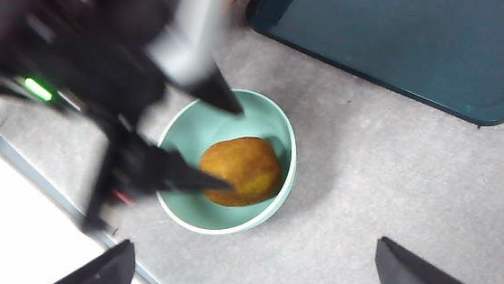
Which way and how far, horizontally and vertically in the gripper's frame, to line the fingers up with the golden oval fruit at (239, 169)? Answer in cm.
Left by 1.3cm; down by 5.5cm
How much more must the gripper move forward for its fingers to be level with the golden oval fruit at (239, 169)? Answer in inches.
Approximately 7.5in
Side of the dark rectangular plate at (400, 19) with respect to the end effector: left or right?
Right
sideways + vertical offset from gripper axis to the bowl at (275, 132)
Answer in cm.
Right by 1.7cm; down by 3.9cm
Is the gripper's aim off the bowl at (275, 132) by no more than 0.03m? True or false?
False
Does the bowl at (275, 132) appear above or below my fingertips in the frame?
Above
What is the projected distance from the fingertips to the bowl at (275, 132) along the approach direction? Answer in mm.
Approximately 234mm
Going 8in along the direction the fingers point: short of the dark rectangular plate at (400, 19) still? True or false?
True
